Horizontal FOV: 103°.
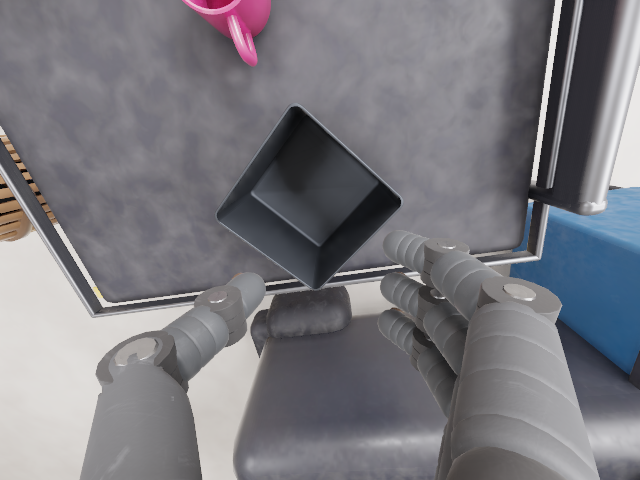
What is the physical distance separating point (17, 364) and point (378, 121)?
297.6 cm

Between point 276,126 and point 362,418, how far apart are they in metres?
0.901

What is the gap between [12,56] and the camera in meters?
0.339

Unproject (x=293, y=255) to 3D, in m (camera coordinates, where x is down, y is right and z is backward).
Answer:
(0.021, -0.035, -0.339)

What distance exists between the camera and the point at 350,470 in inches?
29.11

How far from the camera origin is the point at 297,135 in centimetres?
36.0

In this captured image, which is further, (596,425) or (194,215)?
(596,425)

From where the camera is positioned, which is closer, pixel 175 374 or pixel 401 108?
pixel 175 374

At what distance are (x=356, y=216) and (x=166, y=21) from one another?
0.347 meters

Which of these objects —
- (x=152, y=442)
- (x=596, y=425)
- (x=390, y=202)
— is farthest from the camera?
(x=596, y=425)

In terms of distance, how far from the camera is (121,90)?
0.350 metres

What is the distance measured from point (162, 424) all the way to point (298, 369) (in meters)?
1.078

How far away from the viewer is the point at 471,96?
33.6cm

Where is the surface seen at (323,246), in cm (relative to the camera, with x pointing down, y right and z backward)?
(1.1, 0.6, -41.4)

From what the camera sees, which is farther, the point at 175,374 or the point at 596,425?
the point at 596,425

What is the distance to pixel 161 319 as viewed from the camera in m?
1.659

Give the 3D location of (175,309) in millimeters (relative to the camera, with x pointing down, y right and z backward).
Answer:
(444, -924, -1623)

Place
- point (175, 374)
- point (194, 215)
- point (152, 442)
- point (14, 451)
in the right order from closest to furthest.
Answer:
point (152, 442) → point (175, 374) → point (194, 215) → point (14, 451)

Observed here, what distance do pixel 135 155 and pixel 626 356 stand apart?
1382 mm

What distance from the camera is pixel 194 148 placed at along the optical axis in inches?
14.78

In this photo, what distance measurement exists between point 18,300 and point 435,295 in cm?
255.0

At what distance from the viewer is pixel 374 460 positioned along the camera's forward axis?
74.0 centimetres

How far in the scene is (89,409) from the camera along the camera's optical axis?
6.709ft
